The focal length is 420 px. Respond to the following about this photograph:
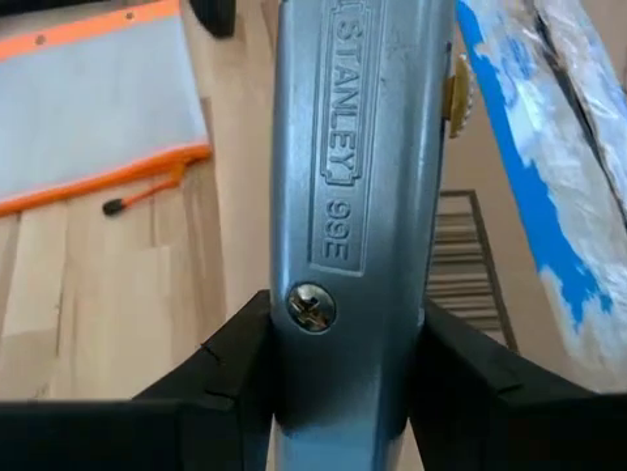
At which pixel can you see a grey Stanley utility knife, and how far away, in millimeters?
[358, 170], 72 millimeters

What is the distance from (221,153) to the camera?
1.301 ft

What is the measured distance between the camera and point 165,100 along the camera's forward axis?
424 millimetres

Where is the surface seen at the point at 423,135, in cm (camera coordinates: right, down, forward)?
(1.8, -1.6, 7.0)

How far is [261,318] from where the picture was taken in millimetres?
87

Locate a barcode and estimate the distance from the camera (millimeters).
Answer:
[465,267], 178 millimeters

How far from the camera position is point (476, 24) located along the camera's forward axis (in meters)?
0.244

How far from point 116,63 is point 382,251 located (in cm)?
48.1

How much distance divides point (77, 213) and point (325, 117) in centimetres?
36.6

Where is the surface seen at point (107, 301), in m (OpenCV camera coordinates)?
(-0.164, 0.052, 0.331)

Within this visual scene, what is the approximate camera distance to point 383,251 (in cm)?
7.4

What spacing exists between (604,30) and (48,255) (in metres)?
0.423

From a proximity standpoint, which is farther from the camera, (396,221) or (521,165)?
(521,165)

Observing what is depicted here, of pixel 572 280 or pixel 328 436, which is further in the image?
pixel 572 280

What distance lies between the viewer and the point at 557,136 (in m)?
0.205

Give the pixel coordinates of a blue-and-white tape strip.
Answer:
[588, 170]

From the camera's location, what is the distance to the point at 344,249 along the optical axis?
7.5 cm

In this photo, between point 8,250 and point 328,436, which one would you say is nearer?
point 328,436

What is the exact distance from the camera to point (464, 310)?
0.169m

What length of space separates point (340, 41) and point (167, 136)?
367mm
